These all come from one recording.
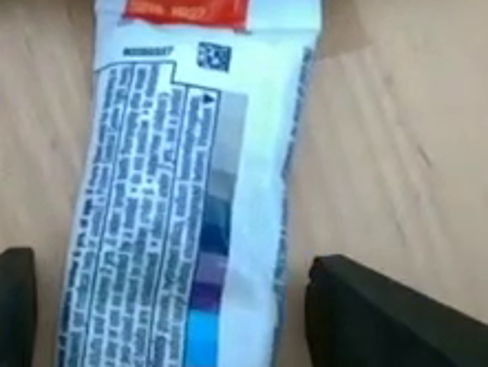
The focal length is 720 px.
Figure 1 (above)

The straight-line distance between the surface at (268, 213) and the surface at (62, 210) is 3.1cm.
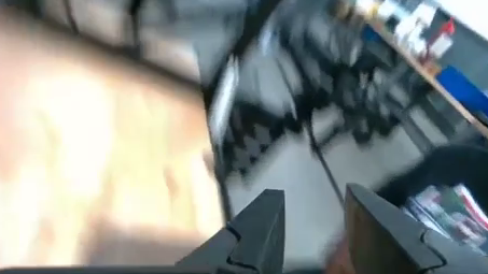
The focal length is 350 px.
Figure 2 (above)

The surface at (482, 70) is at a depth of 277.3cm.
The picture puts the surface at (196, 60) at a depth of 85.5cm.
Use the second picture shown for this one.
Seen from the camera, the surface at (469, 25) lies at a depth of 292.1cm.
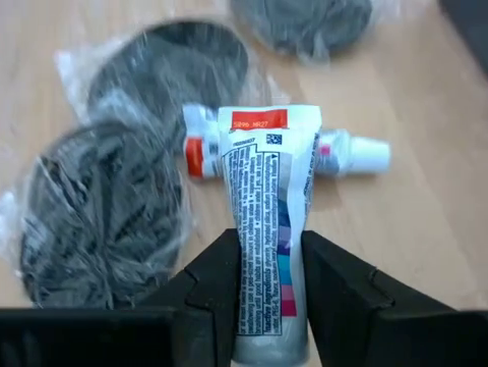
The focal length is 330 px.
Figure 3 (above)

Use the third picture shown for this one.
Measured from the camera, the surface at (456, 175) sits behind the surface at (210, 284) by 9.7cm.
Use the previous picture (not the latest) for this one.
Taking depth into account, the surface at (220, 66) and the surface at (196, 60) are 15.0cm apart.
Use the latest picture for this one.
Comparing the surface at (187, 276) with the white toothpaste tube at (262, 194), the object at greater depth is the white toothpaste tube at (262, 194).
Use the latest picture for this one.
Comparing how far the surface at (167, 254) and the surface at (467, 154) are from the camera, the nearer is the surface at (167, 254).
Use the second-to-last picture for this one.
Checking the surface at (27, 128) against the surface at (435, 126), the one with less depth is the surface at (27, 128).
